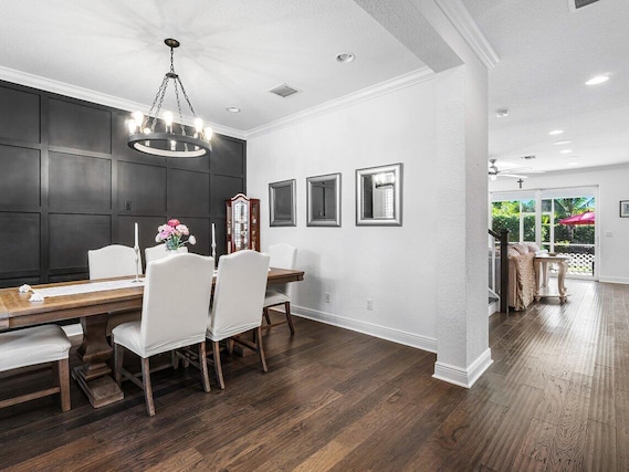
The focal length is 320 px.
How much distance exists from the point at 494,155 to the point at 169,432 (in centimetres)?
742

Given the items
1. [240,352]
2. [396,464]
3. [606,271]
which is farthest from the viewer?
[606,271]

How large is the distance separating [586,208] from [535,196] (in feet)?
3.73

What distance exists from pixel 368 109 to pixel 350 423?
3131mm

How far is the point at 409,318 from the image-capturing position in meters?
3.43

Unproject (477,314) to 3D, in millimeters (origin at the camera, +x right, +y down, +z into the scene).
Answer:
(1331, 647, 2743)

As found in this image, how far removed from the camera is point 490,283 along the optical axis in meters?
5.12

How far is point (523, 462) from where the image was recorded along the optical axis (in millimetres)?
1745

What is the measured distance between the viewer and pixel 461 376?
2569 mm

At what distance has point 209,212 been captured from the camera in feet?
16.0

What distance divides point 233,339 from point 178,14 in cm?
279

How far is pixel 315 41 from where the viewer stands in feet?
8.94

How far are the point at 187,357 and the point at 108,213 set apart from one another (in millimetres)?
2242

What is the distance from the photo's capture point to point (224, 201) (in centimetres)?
507

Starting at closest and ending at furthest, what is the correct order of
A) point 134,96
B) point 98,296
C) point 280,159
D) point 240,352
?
point 98,296
point 240,352
point 134,96
point 280,159

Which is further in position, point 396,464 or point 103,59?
point 103,59

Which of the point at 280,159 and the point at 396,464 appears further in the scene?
the point at 280,159

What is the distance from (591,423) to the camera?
2110 millimetres

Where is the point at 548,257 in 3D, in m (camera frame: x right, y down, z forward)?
(3.94, 0.36, 5.68)

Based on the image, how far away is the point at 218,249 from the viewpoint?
5042 millimetres

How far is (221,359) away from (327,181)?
243 centimetres

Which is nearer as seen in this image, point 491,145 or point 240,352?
point 240,352

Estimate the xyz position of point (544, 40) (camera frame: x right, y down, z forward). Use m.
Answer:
(1.84, -1.57, 2.70)
